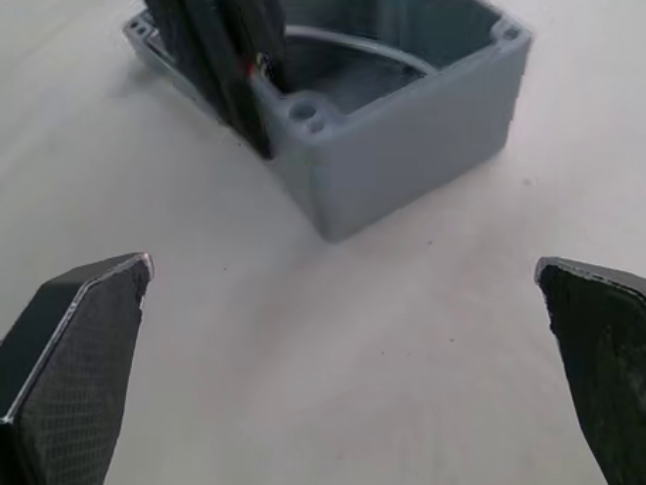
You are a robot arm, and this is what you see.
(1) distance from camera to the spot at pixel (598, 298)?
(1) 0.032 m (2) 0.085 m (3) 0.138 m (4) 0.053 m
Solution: 2
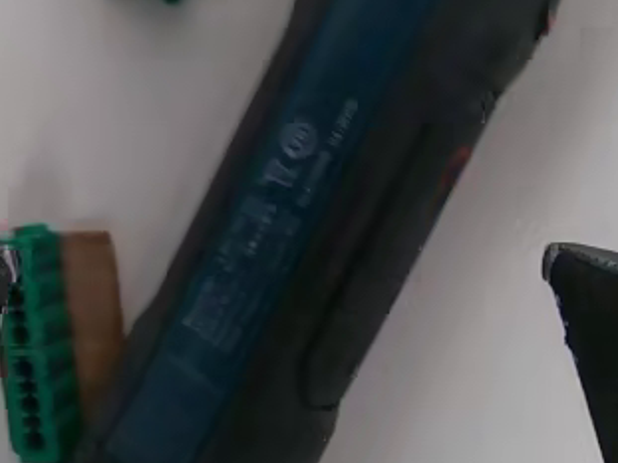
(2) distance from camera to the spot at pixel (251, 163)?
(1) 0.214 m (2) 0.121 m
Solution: 2
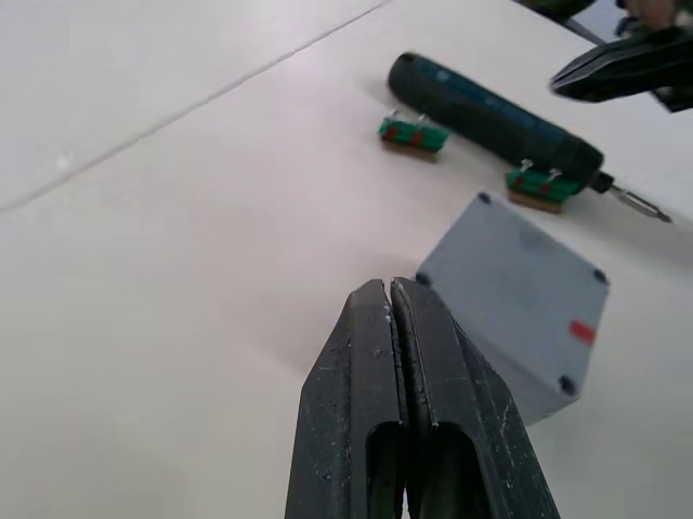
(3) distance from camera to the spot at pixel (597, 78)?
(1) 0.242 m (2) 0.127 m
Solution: 1
